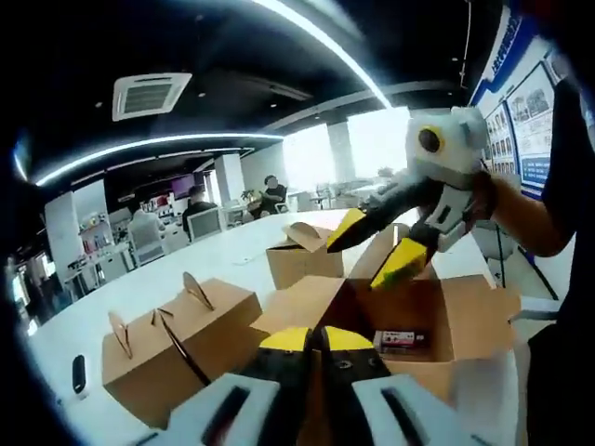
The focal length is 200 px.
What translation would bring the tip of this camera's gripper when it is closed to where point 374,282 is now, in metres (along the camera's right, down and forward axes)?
(0.046, -0.020, 0.005)

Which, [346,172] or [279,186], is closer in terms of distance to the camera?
[279,186]

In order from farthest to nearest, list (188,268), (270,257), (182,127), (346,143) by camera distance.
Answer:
(346,143) → (182,127) → (188,268) → (270,257)

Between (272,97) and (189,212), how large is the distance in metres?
2.46

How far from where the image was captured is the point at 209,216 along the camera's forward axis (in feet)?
7.01

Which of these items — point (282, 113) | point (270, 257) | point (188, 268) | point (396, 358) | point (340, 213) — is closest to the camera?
point (396, 358)

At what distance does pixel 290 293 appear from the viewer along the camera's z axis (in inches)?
6.58

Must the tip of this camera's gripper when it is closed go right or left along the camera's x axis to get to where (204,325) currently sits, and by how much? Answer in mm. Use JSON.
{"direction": "left", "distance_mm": 94}

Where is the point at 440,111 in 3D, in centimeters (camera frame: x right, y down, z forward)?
(279.3, -279.4, 289.9)

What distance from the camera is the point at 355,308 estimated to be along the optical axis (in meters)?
0.19

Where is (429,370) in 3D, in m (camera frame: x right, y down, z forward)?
(0.060, 0.067, 0.070)

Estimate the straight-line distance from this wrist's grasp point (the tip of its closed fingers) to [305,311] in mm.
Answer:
14

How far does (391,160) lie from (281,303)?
4.57 m

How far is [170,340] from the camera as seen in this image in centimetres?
11.9

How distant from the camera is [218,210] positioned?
2204 millimetres

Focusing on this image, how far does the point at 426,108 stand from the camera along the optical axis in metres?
3.04

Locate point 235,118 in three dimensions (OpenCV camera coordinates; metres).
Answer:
(-1.544, -2.438, 3.195)

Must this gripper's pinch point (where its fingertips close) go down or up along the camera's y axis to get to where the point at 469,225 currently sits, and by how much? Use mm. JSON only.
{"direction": "up", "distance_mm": 63}

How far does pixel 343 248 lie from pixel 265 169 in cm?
568.8

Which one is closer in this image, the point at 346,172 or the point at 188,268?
the point at 188,268

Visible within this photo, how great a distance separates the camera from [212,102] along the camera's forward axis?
88.84 inches

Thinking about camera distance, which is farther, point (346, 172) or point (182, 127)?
point (346, 172)

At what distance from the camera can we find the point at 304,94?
2.93 m

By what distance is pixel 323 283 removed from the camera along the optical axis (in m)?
0.18

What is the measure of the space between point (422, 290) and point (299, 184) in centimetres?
511.6

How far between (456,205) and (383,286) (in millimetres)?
98

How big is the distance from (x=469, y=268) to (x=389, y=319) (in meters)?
0.24
